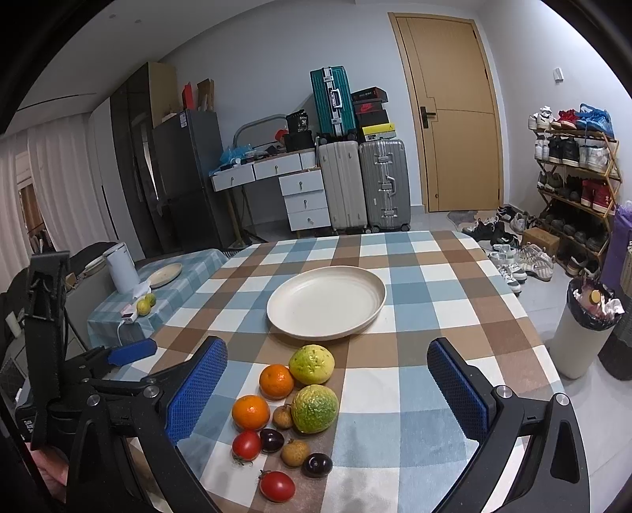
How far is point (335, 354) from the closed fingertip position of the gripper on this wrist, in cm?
19.6

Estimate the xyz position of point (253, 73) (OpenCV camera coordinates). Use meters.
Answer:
(-0.736, -1.992, 1.712)

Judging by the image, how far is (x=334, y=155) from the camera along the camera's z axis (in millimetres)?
1653

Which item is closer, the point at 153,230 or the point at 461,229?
the point at 461,229

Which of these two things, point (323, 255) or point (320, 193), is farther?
point (320, 193)

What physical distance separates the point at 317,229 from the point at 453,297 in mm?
1753

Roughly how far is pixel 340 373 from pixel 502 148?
261.6 centimetres

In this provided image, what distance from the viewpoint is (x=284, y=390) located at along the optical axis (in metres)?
0.247

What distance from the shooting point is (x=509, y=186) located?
1861mm

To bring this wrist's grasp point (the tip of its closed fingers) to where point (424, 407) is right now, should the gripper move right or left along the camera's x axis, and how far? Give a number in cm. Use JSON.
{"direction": "right", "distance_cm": 10.3}

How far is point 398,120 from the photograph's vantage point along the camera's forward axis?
183.0cm

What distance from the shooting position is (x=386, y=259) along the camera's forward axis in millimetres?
526

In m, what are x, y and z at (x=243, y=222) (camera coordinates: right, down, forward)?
(-0.881, -0.531, 2.397)

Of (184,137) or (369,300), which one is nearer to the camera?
(369,300)

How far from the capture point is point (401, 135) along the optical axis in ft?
6.229

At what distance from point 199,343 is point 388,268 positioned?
39.1cm

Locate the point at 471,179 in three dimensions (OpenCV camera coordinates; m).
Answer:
(1.428, -0.932, 1.963)

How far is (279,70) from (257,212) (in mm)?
1524

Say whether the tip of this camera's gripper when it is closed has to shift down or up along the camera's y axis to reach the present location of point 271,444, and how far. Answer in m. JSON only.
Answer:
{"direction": "down", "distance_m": 0.130}

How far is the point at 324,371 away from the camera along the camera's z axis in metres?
0.255

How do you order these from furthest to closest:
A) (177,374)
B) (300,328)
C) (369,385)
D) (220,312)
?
(220,312) → (300,328) → (369,385) → (177,374)

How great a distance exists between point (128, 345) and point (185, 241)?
95.98 inches

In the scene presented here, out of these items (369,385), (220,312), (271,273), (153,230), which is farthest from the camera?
(153,230)

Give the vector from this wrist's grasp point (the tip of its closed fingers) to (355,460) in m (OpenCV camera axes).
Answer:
(0.026, 0.140, 0.049)

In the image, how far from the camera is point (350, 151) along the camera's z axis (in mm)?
1621

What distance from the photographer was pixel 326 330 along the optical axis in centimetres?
35.3

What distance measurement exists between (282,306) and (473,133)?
2.417 metres
